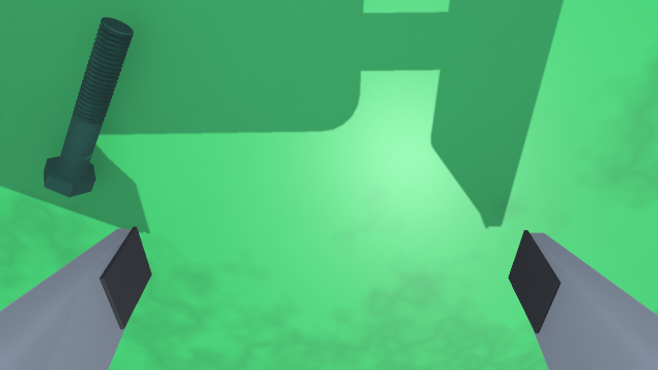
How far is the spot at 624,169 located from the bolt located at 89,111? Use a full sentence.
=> The actual distance between the spot at 624,169 and the bolt located at 89,111 is close to 12.5 centimetres.
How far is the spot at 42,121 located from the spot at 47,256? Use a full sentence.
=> The actual distance between the spot at 42,121 and the spot at 47,256 is close to 4.2 centimetres.
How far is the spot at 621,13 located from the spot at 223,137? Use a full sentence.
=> The actual distance between the spot at 621,13 and the spot at 223,137 is close to 8.8 centimetres.
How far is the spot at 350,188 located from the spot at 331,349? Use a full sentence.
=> The actual distance between the spot at 350,188 and the spot at 331,349 is close to 6.3 centimetres.
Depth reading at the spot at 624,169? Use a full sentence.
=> Relative to the camera, the spot at 624,169 sits at a depth of 10.2 centimetres.
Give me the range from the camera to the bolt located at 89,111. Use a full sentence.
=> The range from the camera to the bolt located at 89,111 is 8.4 centimetres.
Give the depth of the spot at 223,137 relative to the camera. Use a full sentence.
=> Along the camera's viewing axis, the spot at 223,137 is 9.6 centimetres out.
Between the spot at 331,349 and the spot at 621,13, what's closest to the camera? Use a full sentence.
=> Out of the spot at 331,349 and the spot at 621,13, closest to the camera is the spot at 621,13.
